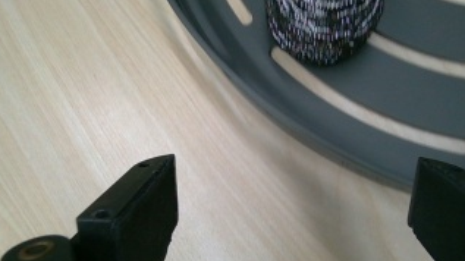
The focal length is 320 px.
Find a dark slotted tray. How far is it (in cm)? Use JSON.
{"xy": [420, 98], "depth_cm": 17.0}
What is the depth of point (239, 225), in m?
0.176
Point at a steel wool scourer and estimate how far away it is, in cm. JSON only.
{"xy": [327, 13], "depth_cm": 14.5}
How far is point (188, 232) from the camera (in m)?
0.179
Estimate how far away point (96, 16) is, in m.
0.200
